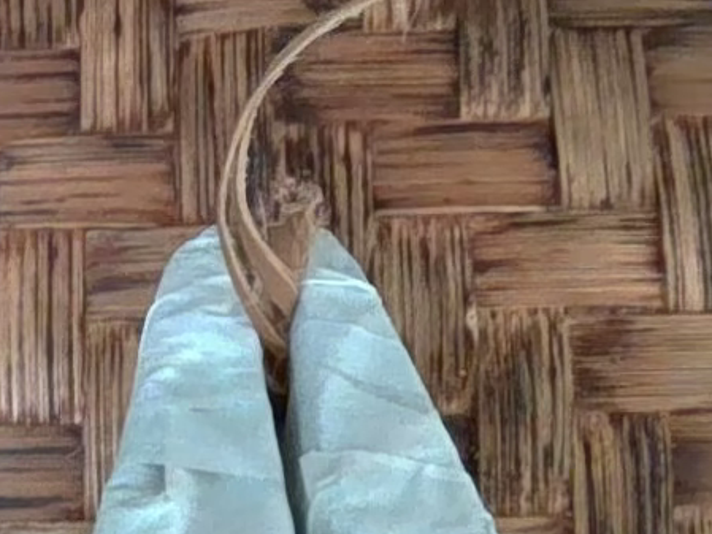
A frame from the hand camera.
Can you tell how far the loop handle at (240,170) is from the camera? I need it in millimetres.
The loop handle at (240,170) sits about 150 millimetres away.

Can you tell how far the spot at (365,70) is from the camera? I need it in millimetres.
The spot at (365,70) sits about 158 millimetres away.

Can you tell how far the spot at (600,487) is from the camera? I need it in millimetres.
The spot at (600,487) sits about 155 millimetres away.

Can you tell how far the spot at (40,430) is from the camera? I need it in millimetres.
The spot at (40,430) sits about 147 millimetres away.

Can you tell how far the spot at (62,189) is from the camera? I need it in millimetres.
The spot at (62,189) sits about 152 millimetres away.

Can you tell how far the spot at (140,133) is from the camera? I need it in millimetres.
The spot at (140,133) sits about 154 millimetres away.

